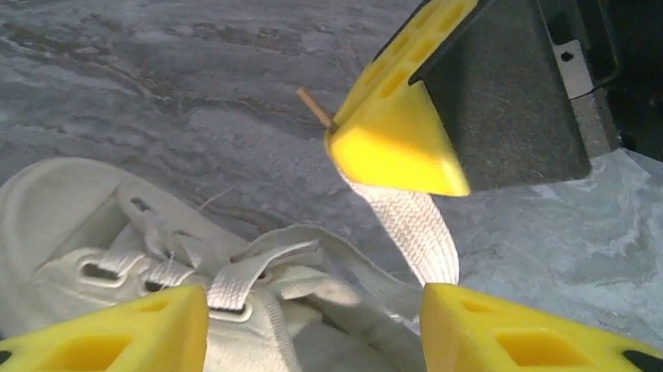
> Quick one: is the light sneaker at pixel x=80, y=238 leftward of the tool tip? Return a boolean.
true
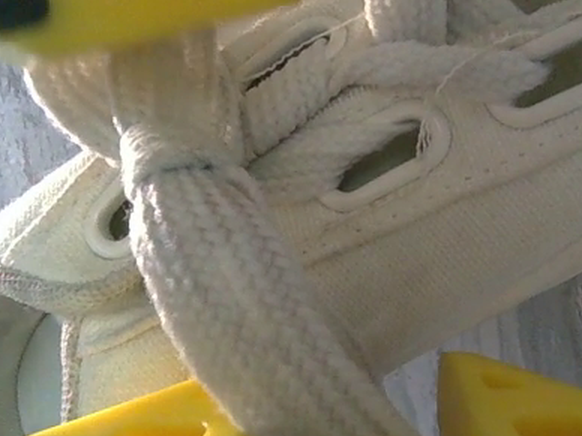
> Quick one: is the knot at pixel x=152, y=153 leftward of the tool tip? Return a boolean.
true
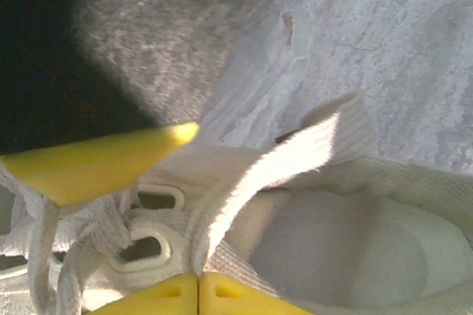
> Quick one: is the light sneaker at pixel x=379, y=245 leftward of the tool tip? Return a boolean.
false
